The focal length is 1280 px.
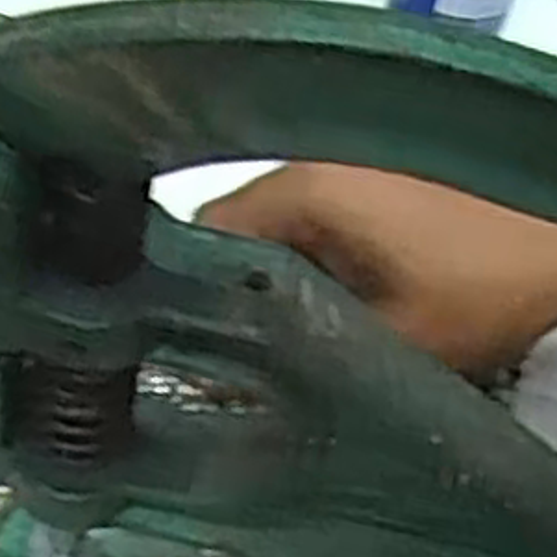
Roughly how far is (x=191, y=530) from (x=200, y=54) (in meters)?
0.15

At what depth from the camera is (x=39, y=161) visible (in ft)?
0.75

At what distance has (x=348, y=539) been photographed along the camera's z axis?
317 mm

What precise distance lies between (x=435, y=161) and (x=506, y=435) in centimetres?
9.3

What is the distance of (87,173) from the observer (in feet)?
0.76

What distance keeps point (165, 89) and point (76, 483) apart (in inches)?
5.02

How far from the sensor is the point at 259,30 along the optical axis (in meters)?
0.20

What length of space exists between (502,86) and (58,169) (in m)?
0.08

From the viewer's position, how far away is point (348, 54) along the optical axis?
20.6 centimetres

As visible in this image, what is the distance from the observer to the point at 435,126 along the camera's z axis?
0.704 ft

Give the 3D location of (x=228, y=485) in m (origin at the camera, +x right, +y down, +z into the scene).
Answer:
(-0.012, 0.049, 0.312)

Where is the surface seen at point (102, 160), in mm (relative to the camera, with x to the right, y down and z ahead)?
(-31, -21, 227)

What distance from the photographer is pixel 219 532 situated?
12.45 inches

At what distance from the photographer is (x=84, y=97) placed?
215 mm

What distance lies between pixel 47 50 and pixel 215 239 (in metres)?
0.07

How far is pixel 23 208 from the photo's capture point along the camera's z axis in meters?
0.23

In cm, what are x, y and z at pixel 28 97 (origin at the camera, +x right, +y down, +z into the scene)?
(-4.3, -3.1, 21.7)
